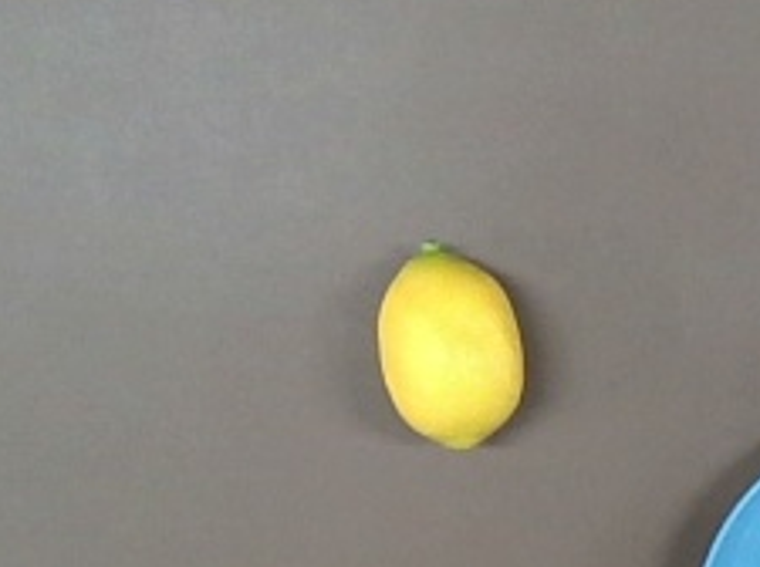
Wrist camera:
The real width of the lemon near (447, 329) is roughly 2.4 inches.
